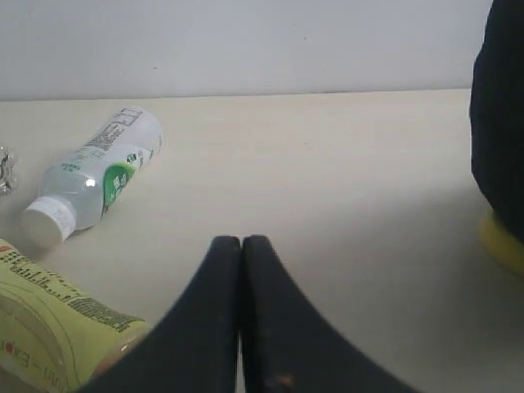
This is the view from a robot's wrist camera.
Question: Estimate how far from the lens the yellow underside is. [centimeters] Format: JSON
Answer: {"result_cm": 38.4}

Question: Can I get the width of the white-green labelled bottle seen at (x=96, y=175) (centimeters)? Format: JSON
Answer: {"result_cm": 6.0}

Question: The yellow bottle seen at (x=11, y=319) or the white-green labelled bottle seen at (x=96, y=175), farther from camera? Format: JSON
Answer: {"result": "white-green labelled bottle"}

